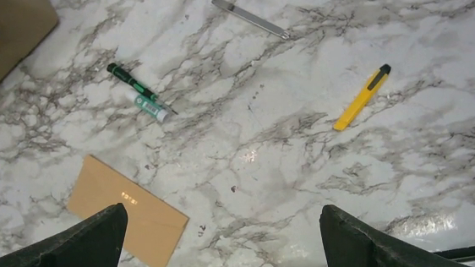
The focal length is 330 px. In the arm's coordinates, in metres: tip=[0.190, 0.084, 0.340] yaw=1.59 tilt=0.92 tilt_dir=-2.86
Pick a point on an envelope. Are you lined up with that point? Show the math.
Envelope: at (156, 226)
Going straight down, the gripper lands at: (311, 185)
Error right in the picture ≈ -0.248 m
Error up in the picture ≈ -0.063 m
Picture right, in the arm's axes = (cos(yaw), sin(yaw)) = (cos(1.59), sin(1.59)) = (-0.019, 1.000)
Picture up, in the arm's axes = (-sin(yaw), cos(yaw)) = (-1.000, -0.019)
Move = error right × picture right + error up × picture up = -0.248 × (-0.019, 1.000) + (-0.063) × (-1.000, -0.019) = (0.068, -0.247) m
Target = tip + move = (0.190, 0.084) + (0.068, -0.247) = (0.258, -0.163) m
Distance to move = √(0.068² + (-0.247)²) = 0.256 m
Lined up (within 0.02 m)? 0.256 ≥ 0.02, so no
